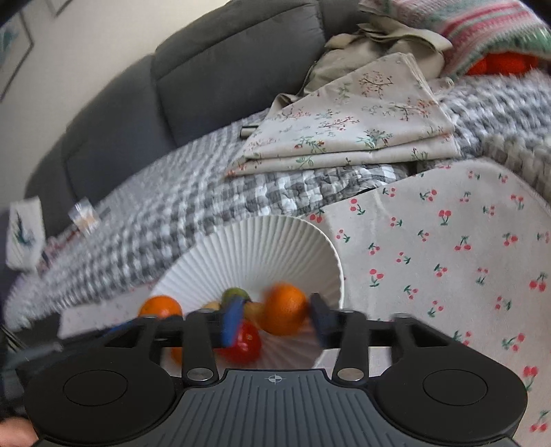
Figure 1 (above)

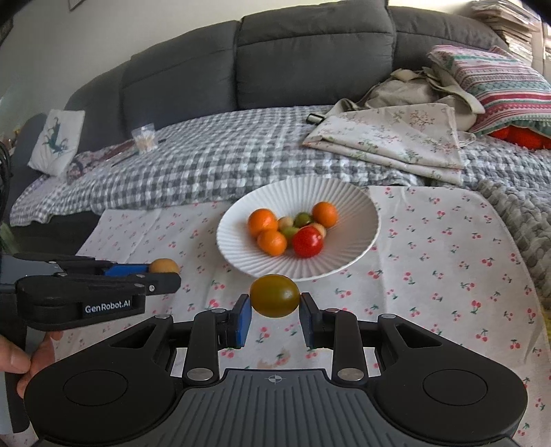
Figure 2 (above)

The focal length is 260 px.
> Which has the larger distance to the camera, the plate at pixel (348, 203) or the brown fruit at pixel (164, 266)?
the plate
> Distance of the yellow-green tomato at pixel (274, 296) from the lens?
around 134 millimetres
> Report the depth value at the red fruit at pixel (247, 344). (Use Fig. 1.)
around 177 millimetres
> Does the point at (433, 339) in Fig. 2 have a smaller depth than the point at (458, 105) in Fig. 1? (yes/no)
yes
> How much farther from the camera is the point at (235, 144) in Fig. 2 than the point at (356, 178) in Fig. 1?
268 millimetres
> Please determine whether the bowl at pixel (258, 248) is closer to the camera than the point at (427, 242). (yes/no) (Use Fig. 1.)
no
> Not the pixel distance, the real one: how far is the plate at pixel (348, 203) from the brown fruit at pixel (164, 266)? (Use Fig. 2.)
around 263 millimetres
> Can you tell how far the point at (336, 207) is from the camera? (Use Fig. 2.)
around 371 millimetres
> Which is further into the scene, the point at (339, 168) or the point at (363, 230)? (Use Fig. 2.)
the point at (339, 168)
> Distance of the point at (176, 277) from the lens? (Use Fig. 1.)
around 283 millimetres
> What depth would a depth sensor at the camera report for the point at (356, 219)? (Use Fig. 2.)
around 332 millimetres
